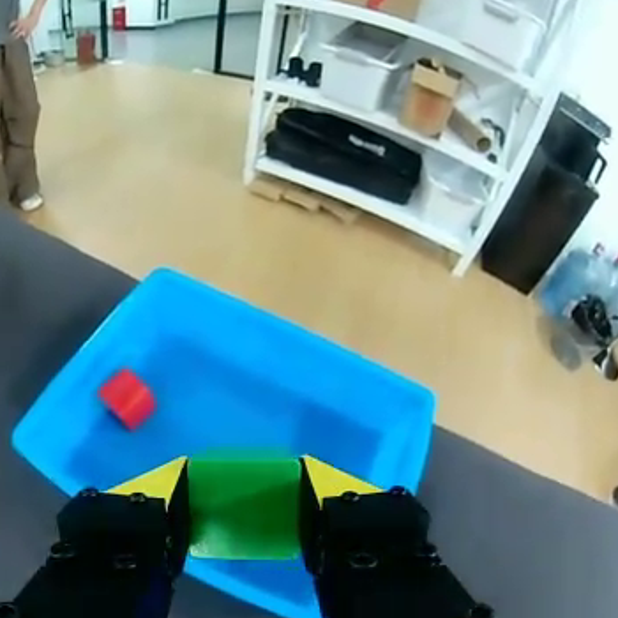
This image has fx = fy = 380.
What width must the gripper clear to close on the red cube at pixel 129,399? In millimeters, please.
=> 40 millimeters
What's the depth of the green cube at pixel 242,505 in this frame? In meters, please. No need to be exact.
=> 0.10 meters
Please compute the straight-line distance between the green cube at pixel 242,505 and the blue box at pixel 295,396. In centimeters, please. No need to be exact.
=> 20 centimeters
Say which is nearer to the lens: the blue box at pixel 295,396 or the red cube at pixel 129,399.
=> the red cube
